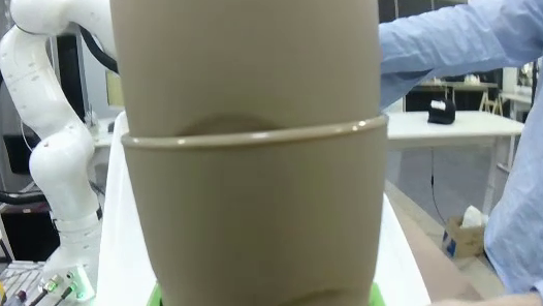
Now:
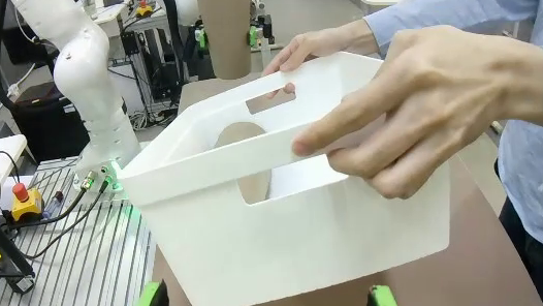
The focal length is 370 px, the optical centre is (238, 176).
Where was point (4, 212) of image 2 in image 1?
out of view
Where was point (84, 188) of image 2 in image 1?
[45, 290]
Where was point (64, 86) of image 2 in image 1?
[38, 173]
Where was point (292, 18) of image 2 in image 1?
hidden
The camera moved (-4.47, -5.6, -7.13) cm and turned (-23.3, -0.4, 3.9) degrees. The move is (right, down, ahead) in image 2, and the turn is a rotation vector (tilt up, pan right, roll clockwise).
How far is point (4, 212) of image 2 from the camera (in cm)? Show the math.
In image 1: out of view, so can't triangulate
Estimated depth ≈ 91.7 cm
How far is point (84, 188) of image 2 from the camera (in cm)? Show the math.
In image 1: (45, 290)
Lens distortion: too large to triangulate
Estimated depth ≈ 85.6 cm
